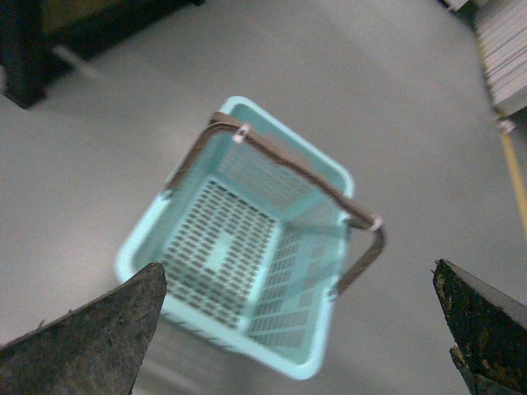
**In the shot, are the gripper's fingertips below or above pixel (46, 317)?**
above

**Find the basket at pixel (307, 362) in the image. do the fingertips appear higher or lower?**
higher

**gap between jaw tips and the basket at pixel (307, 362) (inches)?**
13.9

